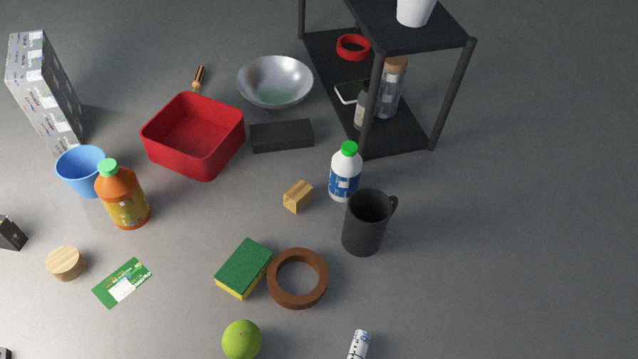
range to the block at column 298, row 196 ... 81.2 centimeters
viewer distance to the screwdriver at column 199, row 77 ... 104.6 centimeters
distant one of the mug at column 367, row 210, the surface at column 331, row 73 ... the surface at column 331, row 73
